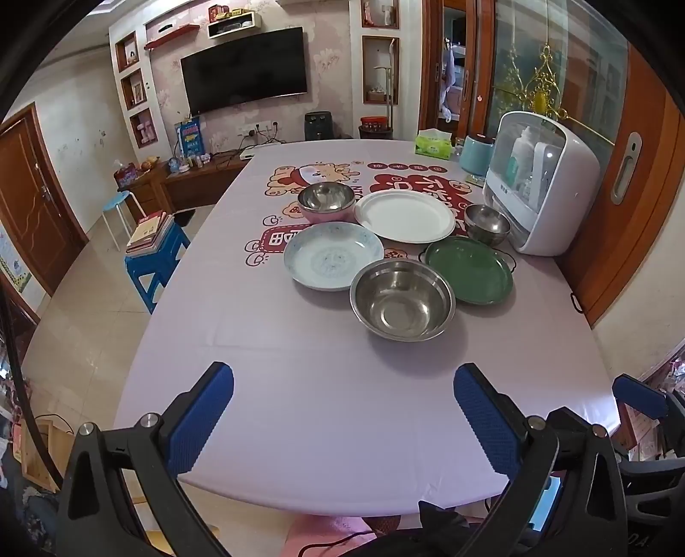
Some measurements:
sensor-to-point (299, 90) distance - 1.708m
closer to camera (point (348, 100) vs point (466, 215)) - point (466, 215)
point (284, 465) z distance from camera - 0.273m
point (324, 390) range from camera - 0.341m
